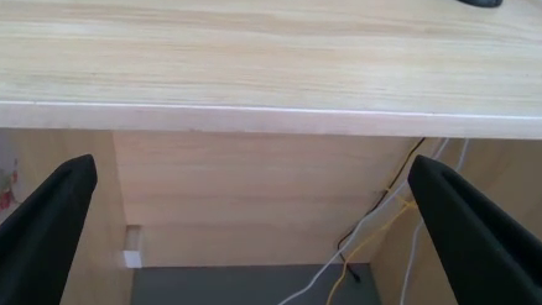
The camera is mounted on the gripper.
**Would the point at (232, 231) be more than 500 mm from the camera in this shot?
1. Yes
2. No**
1.

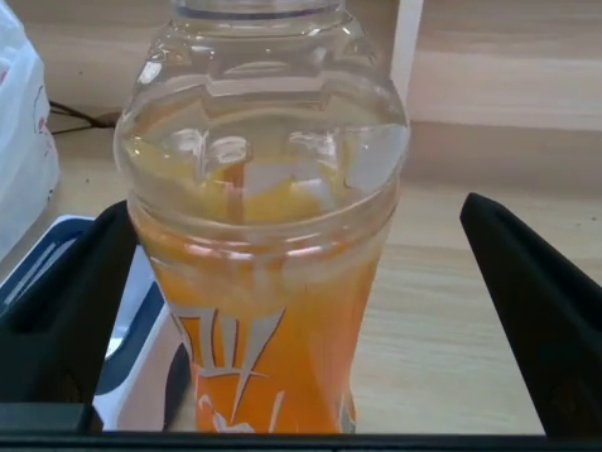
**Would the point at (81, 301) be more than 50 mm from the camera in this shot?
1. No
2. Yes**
2.

